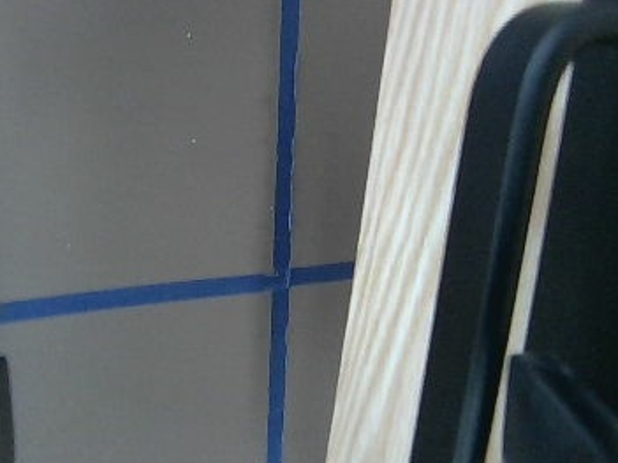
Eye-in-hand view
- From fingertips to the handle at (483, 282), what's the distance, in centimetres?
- 4.7 cm
